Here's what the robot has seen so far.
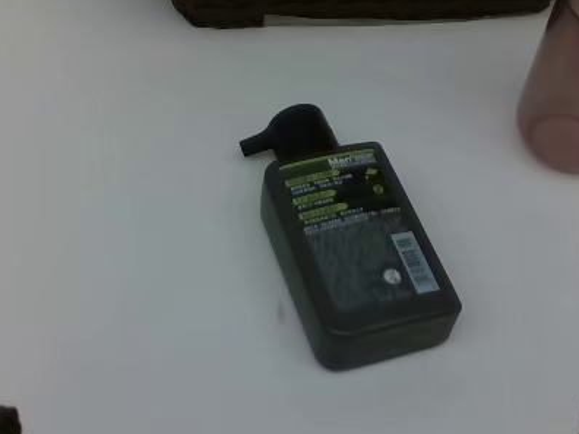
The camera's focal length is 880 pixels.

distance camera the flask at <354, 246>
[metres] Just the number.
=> 0.398
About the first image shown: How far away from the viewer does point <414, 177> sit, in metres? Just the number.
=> 0.475
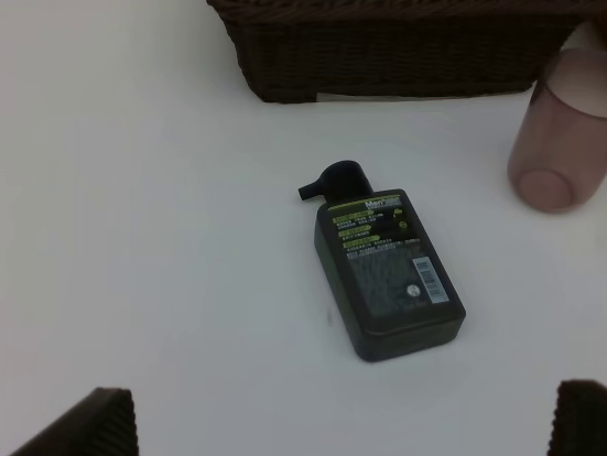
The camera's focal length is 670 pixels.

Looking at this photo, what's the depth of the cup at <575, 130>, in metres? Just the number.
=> 0.408
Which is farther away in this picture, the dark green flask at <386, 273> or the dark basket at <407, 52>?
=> dark basket
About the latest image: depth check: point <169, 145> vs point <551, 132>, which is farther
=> point <169, 145>
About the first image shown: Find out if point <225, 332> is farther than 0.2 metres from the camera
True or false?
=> true
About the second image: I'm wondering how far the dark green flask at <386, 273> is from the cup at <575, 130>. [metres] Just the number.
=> 0.147
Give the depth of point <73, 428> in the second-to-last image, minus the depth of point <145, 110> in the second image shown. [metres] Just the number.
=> -0.153
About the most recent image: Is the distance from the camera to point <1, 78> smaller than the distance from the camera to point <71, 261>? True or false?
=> false
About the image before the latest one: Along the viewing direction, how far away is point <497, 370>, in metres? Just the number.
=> 0.408
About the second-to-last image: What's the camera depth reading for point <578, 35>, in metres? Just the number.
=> 0.416
